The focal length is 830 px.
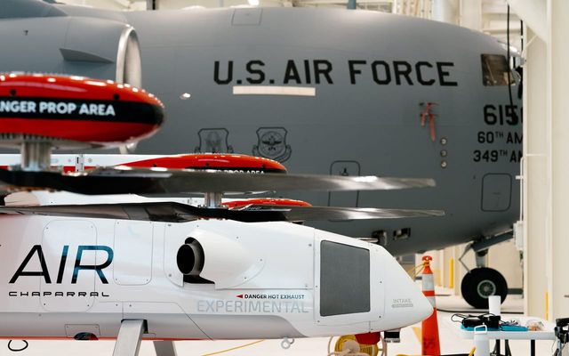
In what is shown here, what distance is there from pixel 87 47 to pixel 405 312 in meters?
4.77

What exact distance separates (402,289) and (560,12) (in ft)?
12.4

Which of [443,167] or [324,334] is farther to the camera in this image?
[443,167]

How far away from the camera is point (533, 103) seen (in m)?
10.2

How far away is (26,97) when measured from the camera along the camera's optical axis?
2.77 meters

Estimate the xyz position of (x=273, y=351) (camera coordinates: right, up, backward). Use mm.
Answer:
(-127, -1983, -9469)

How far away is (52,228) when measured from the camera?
6309mm

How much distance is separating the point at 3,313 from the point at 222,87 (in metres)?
4.65

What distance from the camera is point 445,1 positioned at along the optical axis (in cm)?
1817

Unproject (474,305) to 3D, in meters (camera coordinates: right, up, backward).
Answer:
(2.95, -1.98, -12.91)

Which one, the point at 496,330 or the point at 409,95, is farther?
the point at 409,95

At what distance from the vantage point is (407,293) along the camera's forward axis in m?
6.58

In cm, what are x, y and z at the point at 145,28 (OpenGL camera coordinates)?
(-175, 187, -1044)

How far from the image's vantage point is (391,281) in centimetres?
654

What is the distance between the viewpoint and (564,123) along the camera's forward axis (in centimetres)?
838

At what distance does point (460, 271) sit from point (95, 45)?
11.5 m

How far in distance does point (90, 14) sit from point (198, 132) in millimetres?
2023

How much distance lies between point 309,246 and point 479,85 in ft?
17.5

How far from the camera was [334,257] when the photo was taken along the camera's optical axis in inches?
255

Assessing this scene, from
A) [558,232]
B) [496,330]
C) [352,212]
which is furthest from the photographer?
[558,232]

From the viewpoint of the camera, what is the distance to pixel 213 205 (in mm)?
3832

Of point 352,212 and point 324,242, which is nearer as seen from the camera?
point 352,212

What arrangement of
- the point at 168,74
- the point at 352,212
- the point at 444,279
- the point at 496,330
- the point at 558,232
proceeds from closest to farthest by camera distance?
the point at 352,212, the point at 496,330, the point at 558,232, the point at 168,74, the point at 444,279
